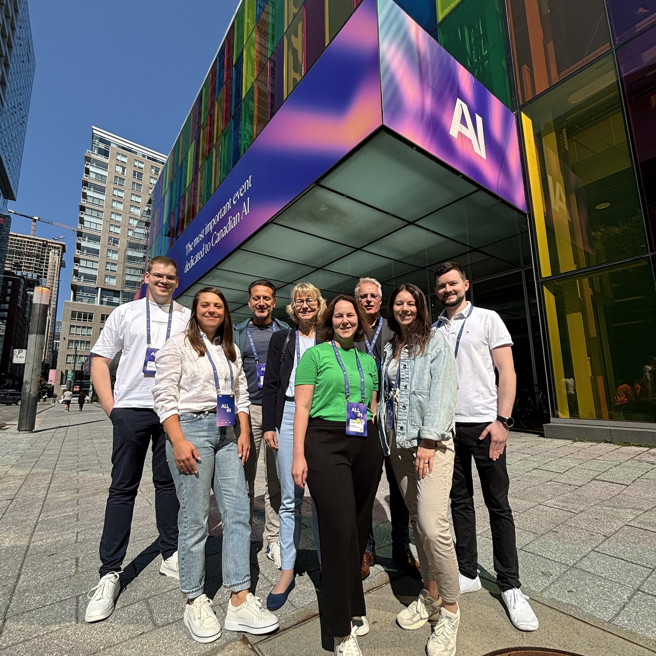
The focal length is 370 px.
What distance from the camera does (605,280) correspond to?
7.25m

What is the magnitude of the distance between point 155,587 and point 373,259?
28.6 feet

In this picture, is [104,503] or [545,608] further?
[104,503]

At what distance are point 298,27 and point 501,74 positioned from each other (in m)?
5.44

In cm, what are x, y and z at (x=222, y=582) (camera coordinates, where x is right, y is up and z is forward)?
(-65, -158, 232)

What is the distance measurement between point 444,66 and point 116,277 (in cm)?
7990

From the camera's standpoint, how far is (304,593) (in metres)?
2.32

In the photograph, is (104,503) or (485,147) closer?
(104,503)

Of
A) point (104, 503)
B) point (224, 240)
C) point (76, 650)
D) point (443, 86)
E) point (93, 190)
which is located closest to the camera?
point (76, 650)

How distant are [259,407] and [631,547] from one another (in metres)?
2.95

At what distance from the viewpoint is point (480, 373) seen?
7.43 feet

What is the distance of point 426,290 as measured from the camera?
1187 cm

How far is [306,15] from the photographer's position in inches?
381

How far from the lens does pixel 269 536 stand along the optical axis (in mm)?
2914

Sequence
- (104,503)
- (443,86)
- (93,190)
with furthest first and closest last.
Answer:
(93,190) → (443,86) → (104,503)

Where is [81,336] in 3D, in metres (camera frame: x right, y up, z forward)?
(-42.52, -1.42, 64.62)

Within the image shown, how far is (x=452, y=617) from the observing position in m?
1.80

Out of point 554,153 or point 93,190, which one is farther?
point 93,190

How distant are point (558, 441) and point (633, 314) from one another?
2687 mm

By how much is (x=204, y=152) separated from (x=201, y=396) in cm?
1578

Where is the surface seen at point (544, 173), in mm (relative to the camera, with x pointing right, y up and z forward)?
(4813, 3445, 8328)

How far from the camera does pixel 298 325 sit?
113 inches

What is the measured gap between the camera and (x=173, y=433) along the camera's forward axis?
196 cm
